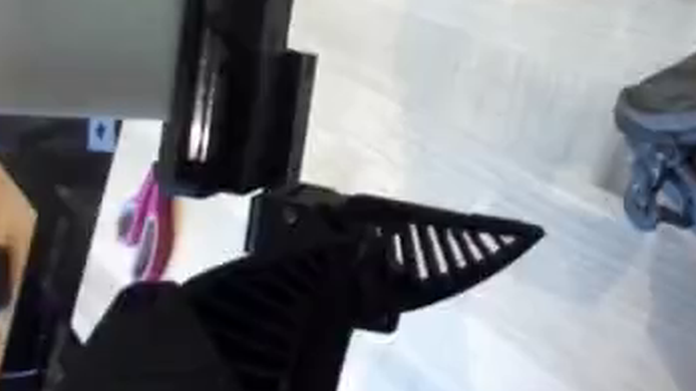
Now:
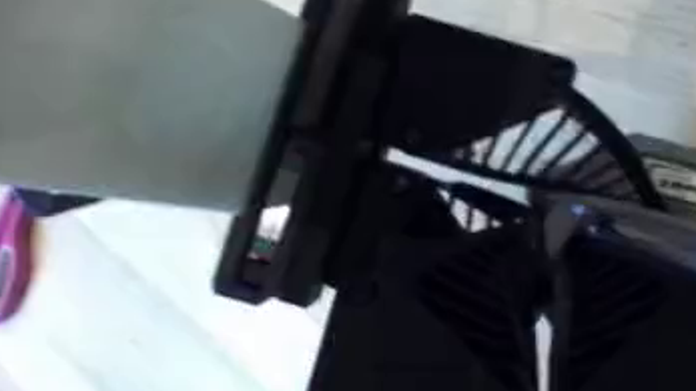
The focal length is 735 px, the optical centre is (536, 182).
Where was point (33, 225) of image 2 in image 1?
[171, 197]
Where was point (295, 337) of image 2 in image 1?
hidden
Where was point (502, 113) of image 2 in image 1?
moved
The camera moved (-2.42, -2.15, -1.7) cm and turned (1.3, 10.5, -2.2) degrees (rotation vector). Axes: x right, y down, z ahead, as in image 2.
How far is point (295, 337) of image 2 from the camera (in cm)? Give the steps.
Match in image 1: hidden, so can't triangulate
Estimated depth: about 42.3 cm
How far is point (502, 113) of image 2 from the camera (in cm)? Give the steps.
Match in image 1: it moved, so can't triangulate
Estimated depth: about 21.8 cm
